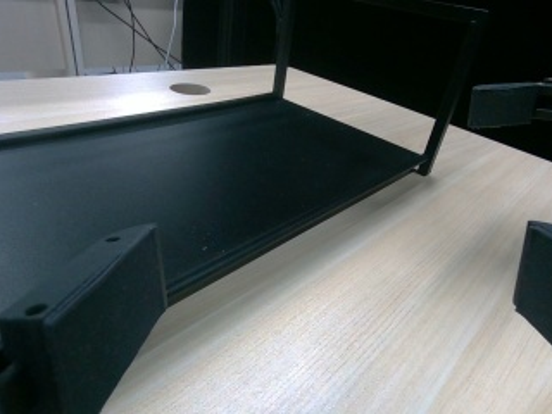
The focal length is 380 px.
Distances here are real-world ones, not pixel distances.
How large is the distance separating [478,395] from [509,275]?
3.98 inches

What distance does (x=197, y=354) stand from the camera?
16.0 cm

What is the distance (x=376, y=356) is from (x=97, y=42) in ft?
5.71

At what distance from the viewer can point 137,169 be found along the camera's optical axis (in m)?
0.26

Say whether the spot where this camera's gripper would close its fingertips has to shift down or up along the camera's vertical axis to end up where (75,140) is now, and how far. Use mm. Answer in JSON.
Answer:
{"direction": "up", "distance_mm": 55}

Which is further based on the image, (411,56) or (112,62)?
(112,62)

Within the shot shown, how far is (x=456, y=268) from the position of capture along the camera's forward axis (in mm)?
226

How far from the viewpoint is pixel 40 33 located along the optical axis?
138.3cm

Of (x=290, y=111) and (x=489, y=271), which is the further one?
(x=290, y=111)

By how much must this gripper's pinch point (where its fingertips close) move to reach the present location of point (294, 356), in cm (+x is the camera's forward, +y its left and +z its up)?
(5.1, 1.1, -5.8)

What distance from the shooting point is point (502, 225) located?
278 millimetres

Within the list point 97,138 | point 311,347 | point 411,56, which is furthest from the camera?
point 411,56

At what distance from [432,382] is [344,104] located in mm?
388

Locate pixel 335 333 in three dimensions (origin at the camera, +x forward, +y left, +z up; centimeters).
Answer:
(17.6, -2.9, -6.0)

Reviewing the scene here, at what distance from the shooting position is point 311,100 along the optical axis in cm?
47.6

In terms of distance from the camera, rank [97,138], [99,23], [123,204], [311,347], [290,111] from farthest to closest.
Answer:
[99,23], [290,111], [97,138], [123,204], [311,347]

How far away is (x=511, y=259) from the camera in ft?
0.79

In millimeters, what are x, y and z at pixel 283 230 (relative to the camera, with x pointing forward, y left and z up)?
(221, -5, -14)

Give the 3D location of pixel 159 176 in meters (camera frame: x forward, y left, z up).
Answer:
(0.254, 0.076, 0.020)

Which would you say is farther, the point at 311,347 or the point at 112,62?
the point at 112,62

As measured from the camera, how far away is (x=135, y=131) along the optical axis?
307 mm

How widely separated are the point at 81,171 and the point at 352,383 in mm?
204

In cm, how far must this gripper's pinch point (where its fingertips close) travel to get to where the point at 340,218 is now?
14.6

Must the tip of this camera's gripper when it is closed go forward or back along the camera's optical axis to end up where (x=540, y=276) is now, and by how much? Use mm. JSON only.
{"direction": "back", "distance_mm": 33}

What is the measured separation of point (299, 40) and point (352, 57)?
170 mm

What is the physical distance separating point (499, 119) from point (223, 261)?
172mm

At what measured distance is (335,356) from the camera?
16.6cm
